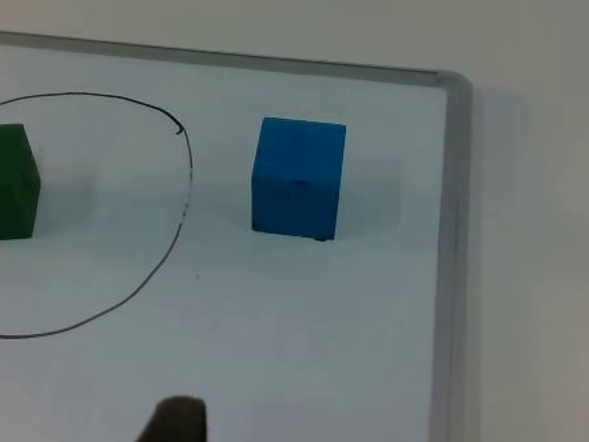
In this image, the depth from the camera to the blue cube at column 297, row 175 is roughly 44 cm.
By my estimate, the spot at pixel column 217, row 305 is 44 cm from the camera.
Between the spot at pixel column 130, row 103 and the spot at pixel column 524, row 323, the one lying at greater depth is the spot at pixel column 130, row 103.
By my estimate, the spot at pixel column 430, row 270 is 46 cm from the camera.
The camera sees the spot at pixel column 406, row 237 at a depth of 48 cm.
